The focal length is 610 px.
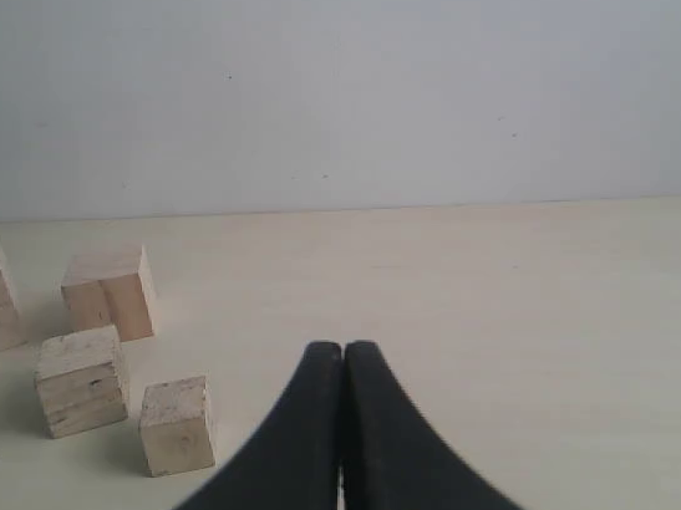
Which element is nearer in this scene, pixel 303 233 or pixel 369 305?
pixel 369 305

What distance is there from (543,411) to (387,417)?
14.42 inches

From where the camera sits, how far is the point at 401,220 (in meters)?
0.69

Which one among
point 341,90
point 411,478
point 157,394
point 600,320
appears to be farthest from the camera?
point 341,90

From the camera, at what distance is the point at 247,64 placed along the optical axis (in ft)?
2.09

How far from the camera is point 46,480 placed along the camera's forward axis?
1.320 ft

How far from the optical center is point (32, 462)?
417mm

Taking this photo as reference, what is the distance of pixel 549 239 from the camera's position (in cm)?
62.0

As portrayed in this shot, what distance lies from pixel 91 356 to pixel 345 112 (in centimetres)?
36.6

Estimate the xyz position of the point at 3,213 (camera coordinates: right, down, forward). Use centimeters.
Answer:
(-42.3, -5.3, 77.5)

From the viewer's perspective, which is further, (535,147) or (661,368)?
(535,147)

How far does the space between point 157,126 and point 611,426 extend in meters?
0.54

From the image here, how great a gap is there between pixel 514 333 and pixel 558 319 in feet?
0.14

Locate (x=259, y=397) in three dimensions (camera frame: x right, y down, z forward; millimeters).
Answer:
(-59, 103, 453)

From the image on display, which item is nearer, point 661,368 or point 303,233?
point 661,368

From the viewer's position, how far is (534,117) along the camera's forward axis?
64.2cm

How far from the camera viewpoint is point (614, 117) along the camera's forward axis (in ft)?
2.09

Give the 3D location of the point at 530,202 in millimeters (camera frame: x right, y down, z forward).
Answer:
(216, -60, 697)

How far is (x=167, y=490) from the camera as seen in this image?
38.7 centimetres

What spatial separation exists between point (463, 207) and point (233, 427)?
389 millimetres

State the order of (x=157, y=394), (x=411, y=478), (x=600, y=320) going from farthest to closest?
1. (x=600, y=320)
2. (x=157, y=394)
3. (x=411, y=478)

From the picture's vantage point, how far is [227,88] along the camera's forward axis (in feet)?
2.15

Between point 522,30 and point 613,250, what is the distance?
0.759ft
